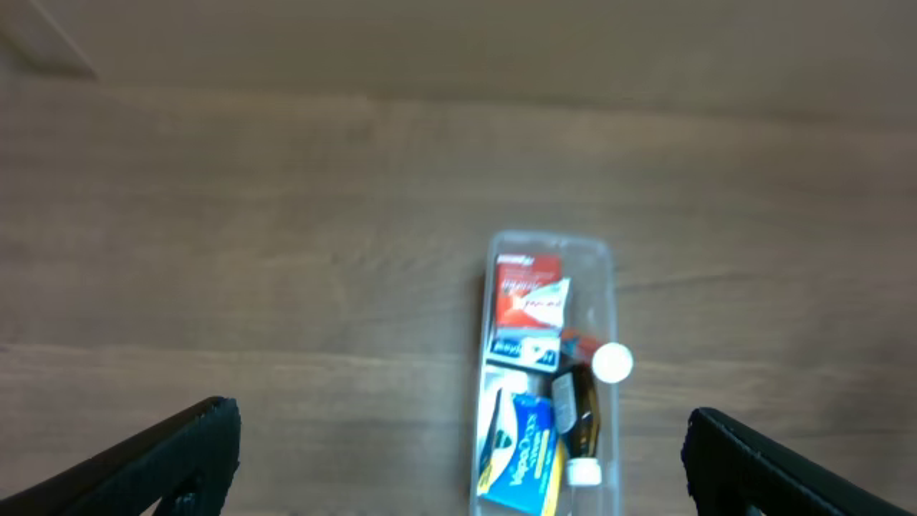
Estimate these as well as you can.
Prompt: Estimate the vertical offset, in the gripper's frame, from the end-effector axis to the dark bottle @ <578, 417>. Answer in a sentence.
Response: The TCP, moving up or down in the gripper frame to center on the dark bottle @ <578, 417>, needs to go 26.3 centimeters down.

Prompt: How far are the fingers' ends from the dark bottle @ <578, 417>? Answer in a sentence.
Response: Measured from the fingertips, the dark bottle @ <578, 417> is 39.1 centimeters away.

